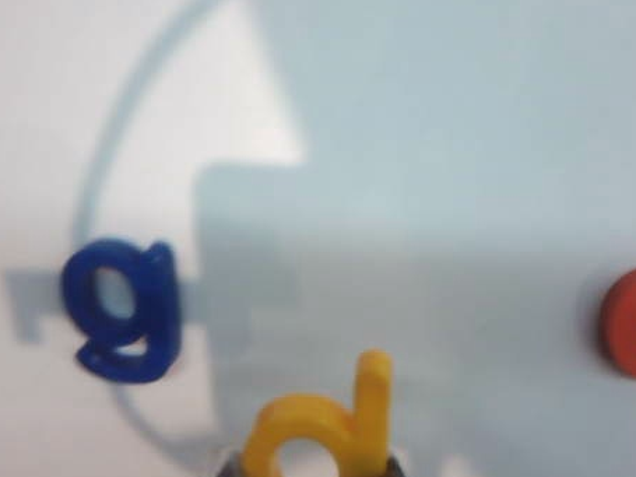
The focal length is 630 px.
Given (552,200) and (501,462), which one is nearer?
(552,200)

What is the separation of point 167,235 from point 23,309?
40 mm

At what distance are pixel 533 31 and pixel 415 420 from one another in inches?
3.34

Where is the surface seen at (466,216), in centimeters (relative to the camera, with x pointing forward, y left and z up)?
(12.2, -2.9, 0.4)

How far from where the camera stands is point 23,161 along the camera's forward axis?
0.134 m

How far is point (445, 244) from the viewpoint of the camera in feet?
0.409

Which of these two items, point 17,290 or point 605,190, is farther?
point 17,290

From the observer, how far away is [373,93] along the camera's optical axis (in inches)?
4.59

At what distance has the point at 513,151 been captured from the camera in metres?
0.116

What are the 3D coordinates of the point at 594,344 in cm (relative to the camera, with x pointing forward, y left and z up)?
(12.7, -5.7, -2.2)

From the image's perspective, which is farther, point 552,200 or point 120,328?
point 120,328

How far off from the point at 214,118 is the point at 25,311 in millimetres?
64

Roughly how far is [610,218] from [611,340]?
0.078 feet

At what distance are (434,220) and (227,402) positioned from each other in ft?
0.211

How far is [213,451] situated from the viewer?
154mm

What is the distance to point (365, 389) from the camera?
99 mm

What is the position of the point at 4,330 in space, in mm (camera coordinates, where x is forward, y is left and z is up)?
(151, 70, -21)

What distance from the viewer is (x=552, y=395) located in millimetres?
133

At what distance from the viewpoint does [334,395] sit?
0.466 ft

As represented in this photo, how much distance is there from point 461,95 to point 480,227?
0.085 ft

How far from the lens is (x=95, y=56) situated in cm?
12.4
